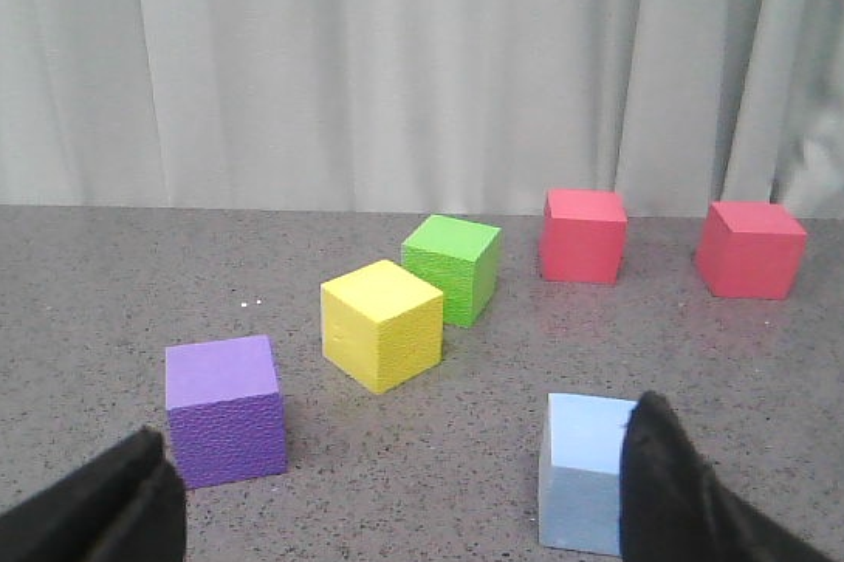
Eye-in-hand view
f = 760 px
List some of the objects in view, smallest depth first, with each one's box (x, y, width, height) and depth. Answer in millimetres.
- light blue cube: [539, 393, 97, 163]; 383 mm
- purple cube: [166, 336, 120, 152]; 412 mm
- yellow cube: [321, 260, 123, 133]; 486 mm
- green cube: [401, 215, 99, 112]; 559 mm
- red cube: [695, 201, 112, 98]; 616 mm
- red cube: [539, 189, 88, 94]; 632 mm

